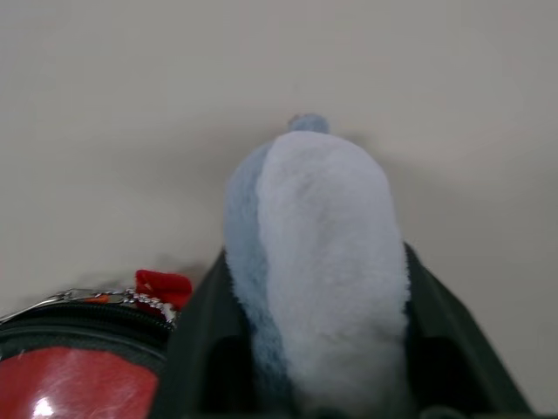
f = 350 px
What distance separates the small grey-white pouch at pixel (323,252) from the camera?
roughly 63 mm
If you stretched a string from point (99,358) straight to the small grey-white pouch at pixel (323,252), how long would it be?
roughly 102 mm
Which has the lower depth value, point (453,321) or point (93,272)?
point (453,321)
I wonder if point (307,217) is further away from the camera than point (99,358).
no
Which object lies further away from the lens, point (366,201) or point (16,344)?
point (16,344)
Not the pixel distance, the real one: how far is point (16,344) from point (93,272)?
roughly 38 mm
